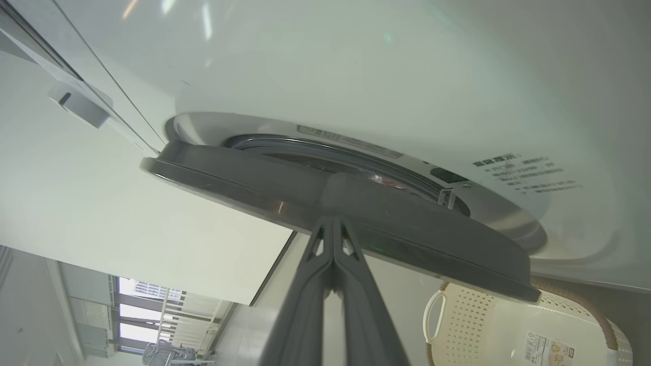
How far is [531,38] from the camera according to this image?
0.220 feet

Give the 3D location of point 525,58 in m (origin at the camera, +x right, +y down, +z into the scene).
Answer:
(0.061, -0.044, 0.073)

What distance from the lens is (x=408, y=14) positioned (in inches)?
2.84

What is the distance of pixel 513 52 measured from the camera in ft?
0.24

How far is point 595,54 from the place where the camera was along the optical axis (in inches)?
2.53

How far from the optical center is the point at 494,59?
7.6cm

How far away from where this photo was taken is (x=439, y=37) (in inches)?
2.96

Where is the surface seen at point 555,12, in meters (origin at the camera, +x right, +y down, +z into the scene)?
(0.058, -0.048, 0.059)

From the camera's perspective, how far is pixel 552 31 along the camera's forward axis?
6.4 cm

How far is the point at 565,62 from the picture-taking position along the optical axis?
7.0cm
